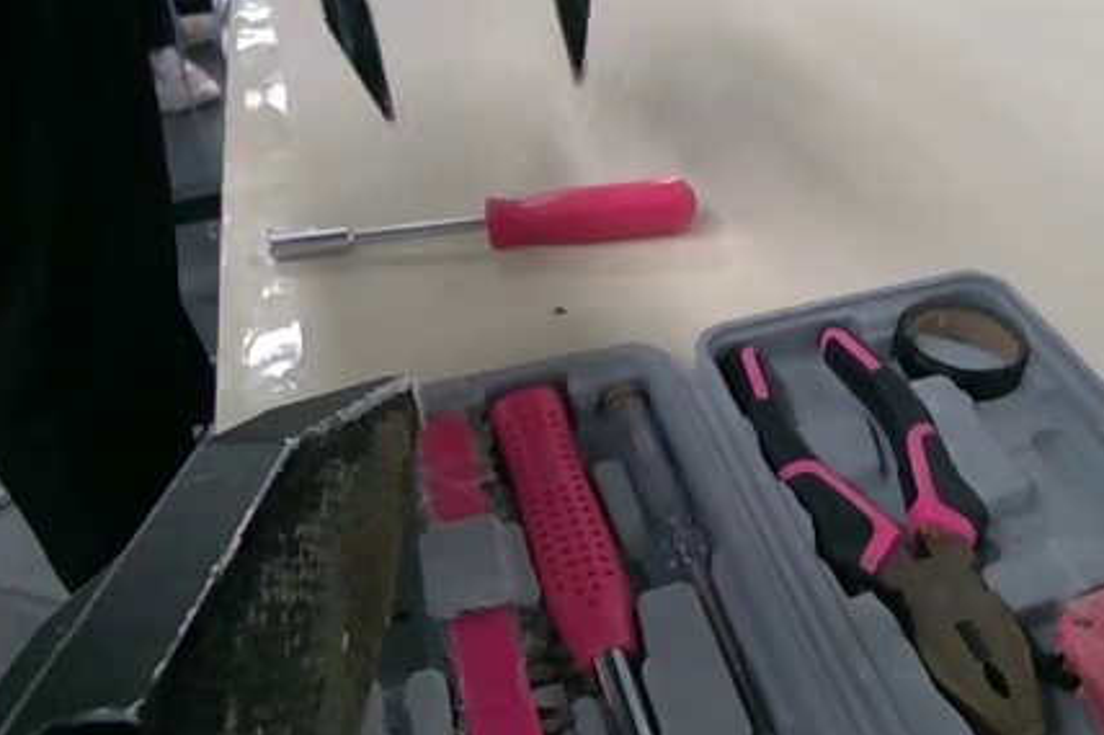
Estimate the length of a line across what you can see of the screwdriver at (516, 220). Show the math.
Real size ≈ 18.1 cm
Endpoints: (268, 243), (697, 204)
Size in the image = √((697 − 268)² + (243 − 204)²) = 431 px
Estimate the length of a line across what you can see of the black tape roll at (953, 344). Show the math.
Real size ≈ 4.3 cm
Endpoints: (898, 324), (1021, 370)
Size in the image = √((1021 − 898)² + (370 − 324)²) = 131 px
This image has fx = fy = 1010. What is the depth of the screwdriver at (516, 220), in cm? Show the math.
Depth = focal length × real size / size in the image = 1010 × 18.1 / 431 = 42.4 cm
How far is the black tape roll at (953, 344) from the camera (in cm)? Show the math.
Depth = focal length × real size / size in the image = 1010 × 4.3 / 131 = 33.2 cm
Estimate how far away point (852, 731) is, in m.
0.235
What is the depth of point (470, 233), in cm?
43.4
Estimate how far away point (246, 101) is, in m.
0.545
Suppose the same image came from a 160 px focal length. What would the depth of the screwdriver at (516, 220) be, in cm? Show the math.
Depth = focal length × real size / size in the image = 160 × 18.1 / 431 = 6.7 cm
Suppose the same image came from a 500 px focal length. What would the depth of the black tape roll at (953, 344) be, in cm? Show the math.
Depth = focal length × real size / size in the image = 500 × 4.3 / 131 = 16.4 cm
